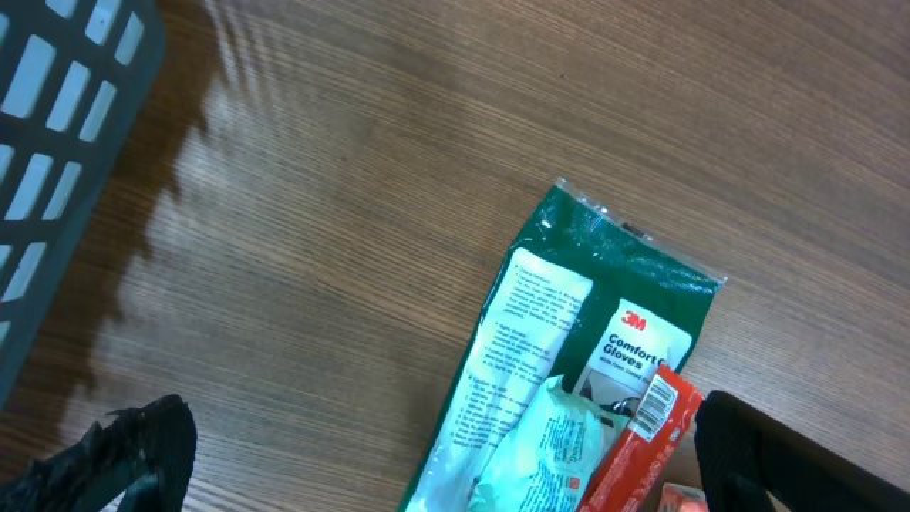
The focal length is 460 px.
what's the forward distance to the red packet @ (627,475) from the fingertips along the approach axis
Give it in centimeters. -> 9.2 centimeters ahead.
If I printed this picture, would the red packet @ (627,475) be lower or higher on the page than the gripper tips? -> The red packet @ (627,475) is lower in the picture.
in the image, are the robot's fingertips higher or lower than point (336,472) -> In the image, the robot's fingertips appear higher than point (336,472).
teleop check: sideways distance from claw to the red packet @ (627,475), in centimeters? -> 8.9 centimeters to the right, more or less.
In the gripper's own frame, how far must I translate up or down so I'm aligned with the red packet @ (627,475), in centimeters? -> It's 13.3 centimeters down in the gripper's frame.
